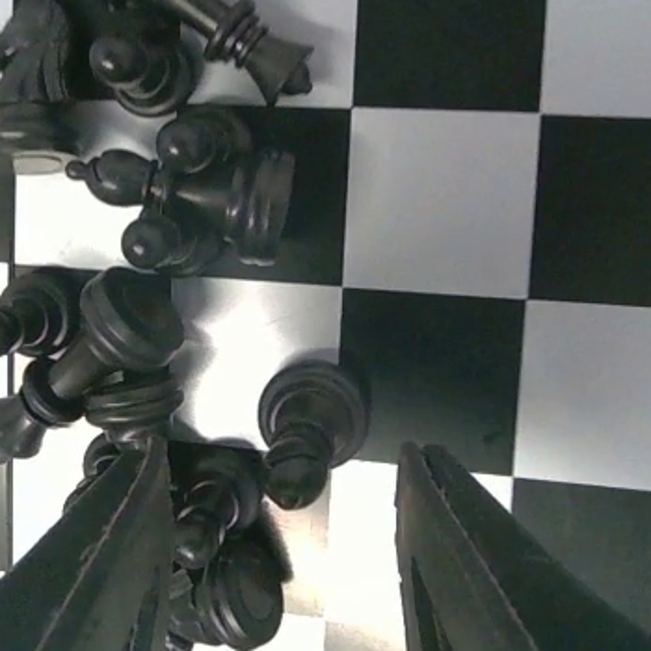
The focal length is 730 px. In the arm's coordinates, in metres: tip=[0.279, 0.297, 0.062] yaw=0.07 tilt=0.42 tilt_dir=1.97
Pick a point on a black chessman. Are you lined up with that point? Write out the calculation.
Black chessman: at (313, 406)
Spot straight below the gripper: (301, 433)
Gap right in the image ≈ 0.001 m
Gap up in the image ≈ 0.002 m
Image right, in the arm's axes = (cos(yaw), sin(yaw)) = (cos(0.07), sin(0.07)) = (0.998, 0.070)
Image up, in the arm's axes = (-sin(yaw), cos(yaw)) = (-0.070, 0.998)
Move = gap right × image right + gap up × image up = 0.001 × (0.998, 0.070) + 0.002 × (-0.070, 0.998) = (0.001, 0.002) m
Target = tip + move = (0.279, 0.297) + (0.001, 0.002) = (0.280, 0.299) m
Distance to move = √(0.001² + 0.002²) = 0.002 m
Lined up (within 0.02 m)? 0.002 < 0.02, so yes
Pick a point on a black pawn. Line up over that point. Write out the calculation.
Black pawn: at (32, 320)
Spot straight below the gripper: (301, 433)
Gap right in the image ≈ -0.048 m
Gap up in the image ≈ 0.015 m
Image right, in the arm's axes = (cos(yaw), sin(yaw)) = (cos(0.07), sin(0.07)) = (0.998, 0.070)
Image up, in the arm's axes = (-sin(yaw), cos(yaw)) = (-0.070, 0.998)
Move = gap right × image right + gap up × image up = -0.048 × (0.998, 0.070) + 0.015 × (-0.070, 0.998) = (-0.049, 0.012) m
Target = tip + move = (0.279, 0.297) + (-0.049, 0.012) = (0.230, 0.309) m
Distance to move = √((-0.049)² + 0.012²) = 0.050 m
Lined up before moving (within 0.02 m)? 0.050 ≥ 0.02, so no
